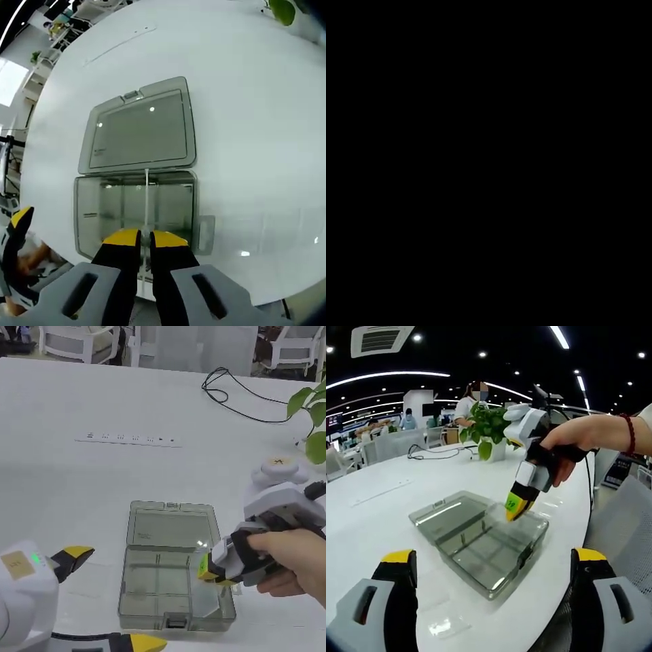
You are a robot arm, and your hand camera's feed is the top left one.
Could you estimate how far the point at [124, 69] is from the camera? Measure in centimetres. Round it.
25
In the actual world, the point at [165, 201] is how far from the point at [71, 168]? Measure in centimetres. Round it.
21
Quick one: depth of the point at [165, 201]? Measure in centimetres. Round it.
17
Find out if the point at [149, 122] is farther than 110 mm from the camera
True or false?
true
